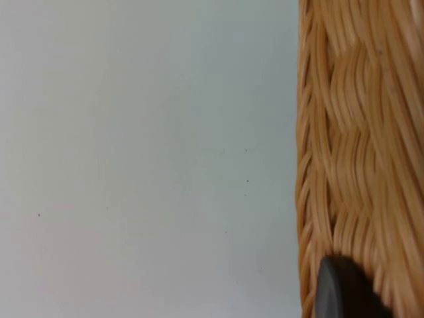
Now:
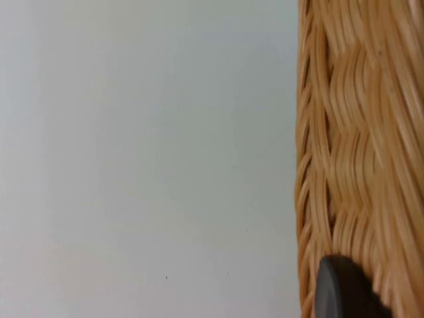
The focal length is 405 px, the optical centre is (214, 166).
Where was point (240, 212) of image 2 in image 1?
[118, 147]
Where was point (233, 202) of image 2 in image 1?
[111, 137]
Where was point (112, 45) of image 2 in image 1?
out of view
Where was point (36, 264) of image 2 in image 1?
out of view
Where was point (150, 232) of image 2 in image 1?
[18, 170]
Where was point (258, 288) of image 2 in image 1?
[140, 220]
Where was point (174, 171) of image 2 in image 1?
[42, 105]
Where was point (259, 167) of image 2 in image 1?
[138, 101]
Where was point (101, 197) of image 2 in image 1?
out of view
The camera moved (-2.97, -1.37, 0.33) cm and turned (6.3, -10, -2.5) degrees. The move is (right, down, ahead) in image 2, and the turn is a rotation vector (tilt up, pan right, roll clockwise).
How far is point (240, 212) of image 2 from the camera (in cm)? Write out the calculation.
Same point in image 1: (118, 147)
Lens distortion: small
Corrected for the turn = (118, 147) rotated by (-6.3, 10, 2.5) degrees = (190, 189)
Disparity in x = 190 − 240 = -50 px
Pixels from centre = 190 − 214 = -24 px
Depth = (focal length × move right − pixels from centre × move ahead) / disparity = (405 × (-2.97) − (-24) × 0.33) / (-50) = (-1202.85 − (-7.92)) / (-50) = -1194.93 / (-50) = 23.9 cm
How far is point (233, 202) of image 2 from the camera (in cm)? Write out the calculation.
Same point in image 1: (111, 137)
Lens distortion: small
Corrected for the turn = (111, 137) rotated by (-6.3, 10, 2.5) degrees = (184, 179)
Disparity in x = 184 − 233 = -49 px
Pixels from centre = 184 − 214 = -30 px
Depth = (focal length × move right − pixels from centre × move ahead) / disparity = (405 × (-2.97) − (-30) × 0.33) / (-49) = (-1202.85 − (-9.9)) / (-49) = -1192.95 / (-49) = 24.3 cm
